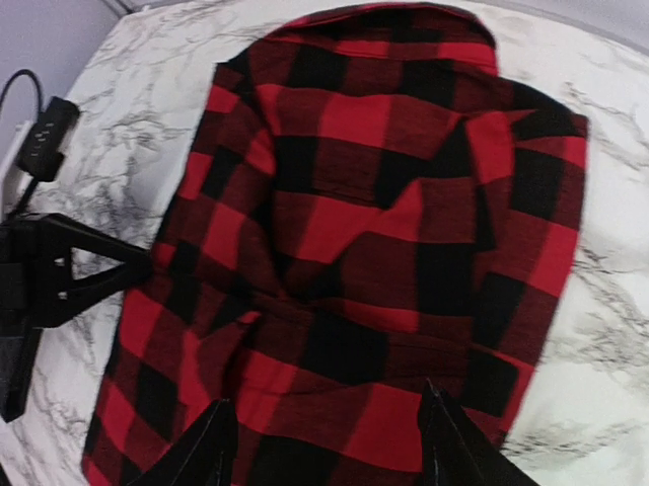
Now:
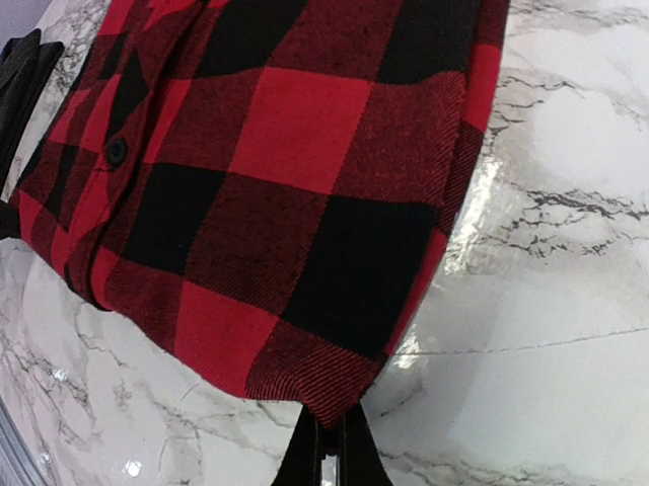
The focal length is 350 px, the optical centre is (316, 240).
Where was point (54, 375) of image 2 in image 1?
out of view
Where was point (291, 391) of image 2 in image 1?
on the gripper
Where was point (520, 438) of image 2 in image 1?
out of view
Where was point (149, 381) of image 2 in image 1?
out of view
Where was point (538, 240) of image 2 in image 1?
out of view
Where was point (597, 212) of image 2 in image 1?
out of view
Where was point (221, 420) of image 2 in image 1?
out of view
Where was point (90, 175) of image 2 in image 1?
out of view
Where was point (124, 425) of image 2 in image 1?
out of view
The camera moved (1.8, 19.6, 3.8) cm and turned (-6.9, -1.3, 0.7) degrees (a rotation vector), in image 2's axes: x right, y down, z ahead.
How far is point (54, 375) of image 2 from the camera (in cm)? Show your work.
In image 1: out of view, so can't triangulate
Estimated depth ≈ 18.0 cm
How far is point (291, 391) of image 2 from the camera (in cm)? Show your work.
In image 1: it moves with the camera, so can't triangulate
Estimated depth ≈ 9.1 cm
